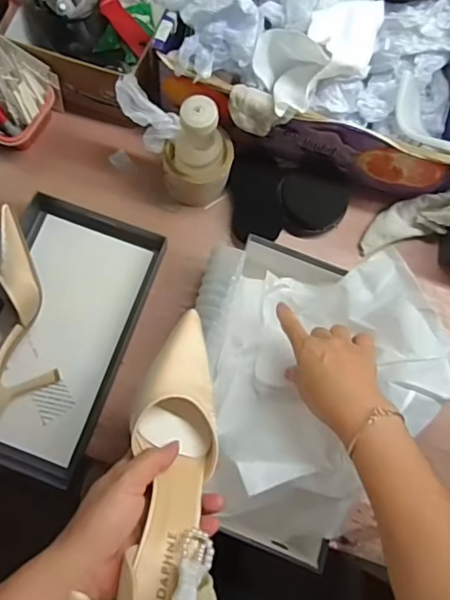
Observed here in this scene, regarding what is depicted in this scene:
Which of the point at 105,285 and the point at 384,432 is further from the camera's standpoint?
the point at 105,285

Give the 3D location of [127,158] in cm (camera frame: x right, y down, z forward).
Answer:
(-13.5, -19.6, 68.2)

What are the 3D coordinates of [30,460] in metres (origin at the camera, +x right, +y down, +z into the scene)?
(-0.223, 0.178, 0.607)

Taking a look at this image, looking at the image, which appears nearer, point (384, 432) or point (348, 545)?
point (384, 432)

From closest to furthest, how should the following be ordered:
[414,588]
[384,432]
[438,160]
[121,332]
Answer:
[414,588] → [384,432] → [438,160] → [121,332]

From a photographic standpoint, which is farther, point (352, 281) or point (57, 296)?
point (57, 296)

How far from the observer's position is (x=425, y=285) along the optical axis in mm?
699

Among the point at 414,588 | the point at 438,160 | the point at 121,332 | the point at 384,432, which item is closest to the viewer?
the point at 414,588

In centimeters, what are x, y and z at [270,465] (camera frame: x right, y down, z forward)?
(4.0, 14.5, 49.0)

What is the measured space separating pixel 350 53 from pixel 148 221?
32.3cm

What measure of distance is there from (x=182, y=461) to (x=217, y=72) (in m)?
0.420

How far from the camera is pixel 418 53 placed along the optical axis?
24.68 inches

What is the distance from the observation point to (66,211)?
2.151 ft

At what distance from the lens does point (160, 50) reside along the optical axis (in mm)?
564

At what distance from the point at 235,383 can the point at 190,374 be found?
12.7 cm

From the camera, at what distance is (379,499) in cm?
41.9

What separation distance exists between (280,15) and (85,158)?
32.1 centimetres

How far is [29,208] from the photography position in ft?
2.077

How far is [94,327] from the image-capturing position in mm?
649

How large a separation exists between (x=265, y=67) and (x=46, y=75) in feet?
0.930

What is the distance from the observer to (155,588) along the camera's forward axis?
394 millimetres

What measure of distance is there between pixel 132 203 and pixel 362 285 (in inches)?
12.33

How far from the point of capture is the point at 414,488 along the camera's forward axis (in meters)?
0.399
